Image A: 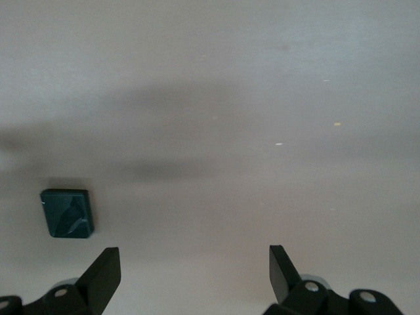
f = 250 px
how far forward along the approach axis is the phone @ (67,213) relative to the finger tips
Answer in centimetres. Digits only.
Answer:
24
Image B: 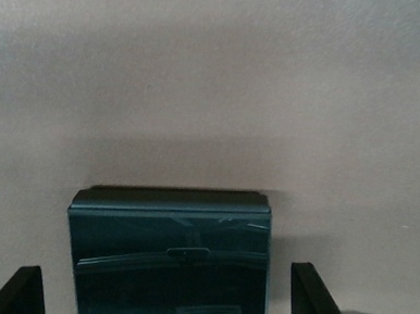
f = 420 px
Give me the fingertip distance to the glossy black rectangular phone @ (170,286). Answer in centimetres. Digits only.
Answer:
2
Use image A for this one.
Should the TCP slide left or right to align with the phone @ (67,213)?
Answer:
left
